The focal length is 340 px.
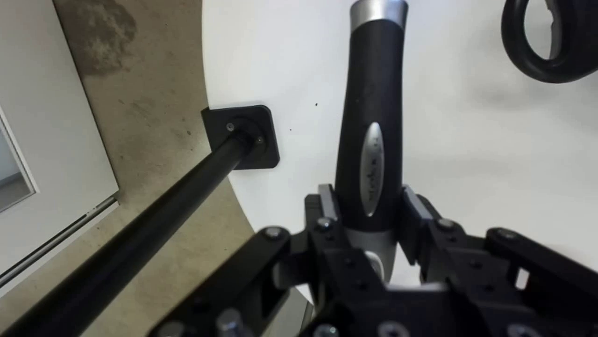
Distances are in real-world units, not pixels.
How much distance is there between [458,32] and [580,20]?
12.6cm

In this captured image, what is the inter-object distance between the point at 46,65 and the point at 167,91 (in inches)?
15.59

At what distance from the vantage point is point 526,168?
0.346 metres

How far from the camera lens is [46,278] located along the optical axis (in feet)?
6.396

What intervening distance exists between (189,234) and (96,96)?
682 millimetres

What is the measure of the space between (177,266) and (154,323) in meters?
0.486

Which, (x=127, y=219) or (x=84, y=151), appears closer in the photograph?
(x=84, y=151)

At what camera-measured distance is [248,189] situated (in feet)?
1.461

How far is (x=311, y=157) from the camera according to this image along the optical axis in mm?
402

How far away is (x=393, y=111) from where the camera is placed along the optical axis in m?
0.148

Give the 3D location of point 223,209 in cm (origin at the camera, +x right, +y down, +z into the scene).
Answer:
(-31.5, 17.2, 144.3)

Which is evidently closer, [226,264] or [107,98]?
[226,264]

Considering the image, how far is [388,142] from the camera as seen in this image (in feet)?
0.478

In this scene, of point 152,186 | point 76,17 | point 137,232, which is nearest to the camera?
point 137,232

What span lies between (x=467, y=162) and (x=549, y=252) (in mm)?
265

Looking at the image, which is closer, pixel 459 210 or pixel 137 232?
pixel 137 232

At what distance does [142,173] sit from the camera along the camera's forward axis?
57.04 inches

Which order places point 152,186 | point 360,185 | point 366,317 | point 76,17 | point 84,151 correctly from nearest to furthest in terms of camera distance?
point 366,317 → point 360,185 → point 76,17 → point 84,151 → point 152,186

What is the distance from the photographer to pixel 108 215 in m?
1.600

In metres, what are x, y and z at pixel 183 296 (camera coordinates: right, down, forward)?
(-0.580, 0.642, 1.730)

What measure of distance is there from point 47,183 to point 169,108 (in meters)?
0.484

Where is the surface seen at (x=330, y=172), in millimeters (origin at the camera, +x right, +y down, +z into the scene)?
(38, 5, 404)

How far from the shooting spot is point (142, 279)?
5.699 feet
